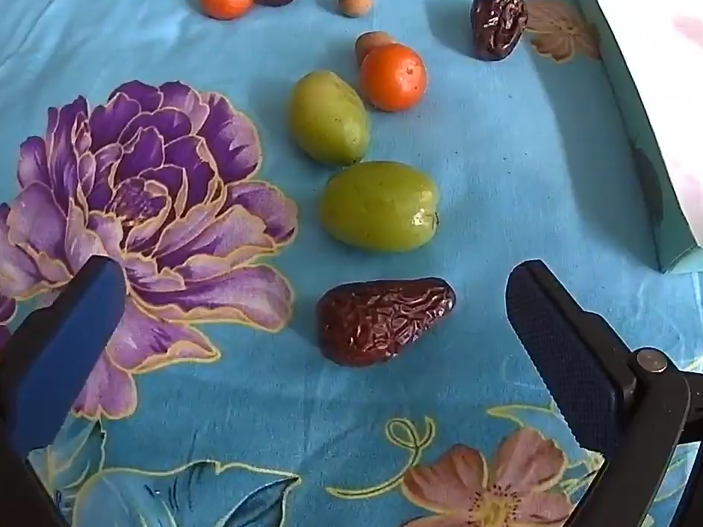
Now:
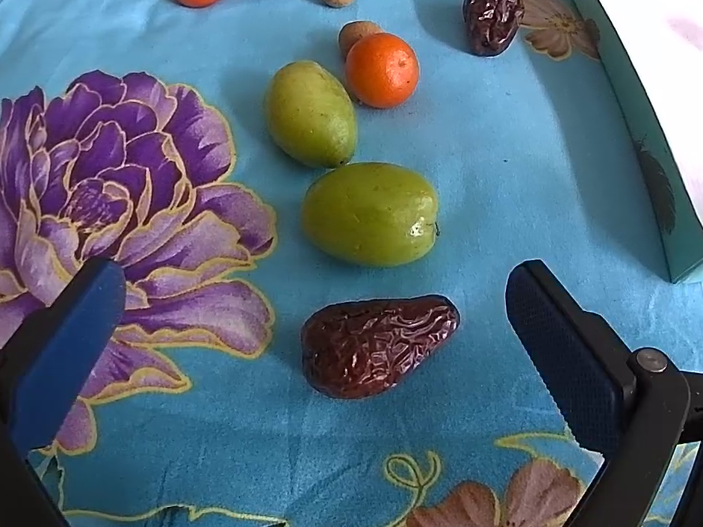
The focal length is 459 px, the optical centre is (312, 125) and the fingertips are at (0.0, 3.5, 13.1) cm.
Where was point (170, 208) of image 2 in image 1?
[204, 202]
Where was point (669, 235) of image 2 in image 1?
[658, 228]
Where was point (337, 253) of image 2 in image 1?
[349, 240]
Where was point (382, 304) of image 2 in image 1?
[386, 284]
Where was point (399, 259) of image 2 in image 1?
[403, 246]
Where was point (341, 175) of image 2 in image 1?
[353, 172]
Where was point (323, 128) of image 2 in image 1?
[337, 131]
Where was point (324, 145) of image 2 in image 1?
[339, 146]
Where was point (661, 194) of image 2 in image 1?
[652, 189]
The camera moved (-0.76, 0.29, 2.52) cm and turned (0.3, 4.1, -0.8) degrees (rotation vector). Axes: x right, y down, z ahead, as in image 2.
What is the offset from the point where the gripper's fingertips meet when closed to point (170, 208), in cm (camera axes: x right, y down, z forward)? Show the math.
Same point in image 1: (204, 202)
Lens distortion: small
Corrected for the turn = (204, 202) rotated by (-0.3, -4.1, 0.8) degrees = (167, 204)
Disparity in y = 204 - 208 = -4 px, too small to triangulate
Estimated depth ≈ 18.4 cm
Right of the camera ≈ -5.9 cm
Down from the camera ≈ 3.4 cm
Offset = (right, down, depth) - fingertips = (-5.9, 3.4, 18.4) - (0.0, 3.5, 13.1) = (-5.9, -0.1, 5.3) cm
Between the fingers? no
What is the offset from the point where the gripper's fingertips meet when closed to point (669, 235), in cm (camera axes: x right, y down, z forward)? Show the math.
Same point in image 1: (658, 228)
Lens distortion: too large to triangulate
Estimated depth ≈ 15.5 cm
Right of the camera ≈ 15.9 cm
Down from the camera ≈ 4.9 cm
Offset = (right, down, depth) - fingertips = (15.9, 4.9, 15.5) - (0.0, 3.5, 13.1) = (15.9, 1.4, 2.4) cm
Between the fingers? no
